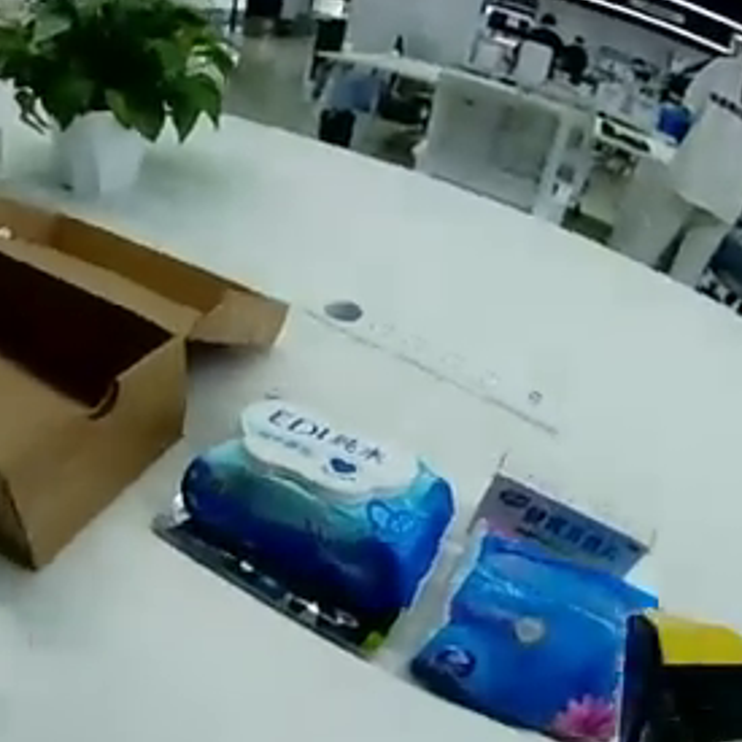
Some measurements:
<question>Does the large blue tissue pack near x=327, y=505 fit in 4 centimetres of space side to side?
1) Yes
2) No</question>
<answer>2</answer>
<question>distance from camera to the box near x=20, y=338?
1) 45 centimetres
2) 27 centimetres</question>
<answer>1</answer>
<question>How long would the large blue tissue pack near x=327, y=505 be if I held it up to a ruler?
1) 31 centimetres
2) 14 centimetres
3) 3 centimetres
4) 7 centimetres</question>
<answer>2</answer>
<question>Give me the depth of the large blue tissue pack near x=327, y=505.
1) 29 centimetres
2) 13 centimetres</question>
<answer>1</answer>
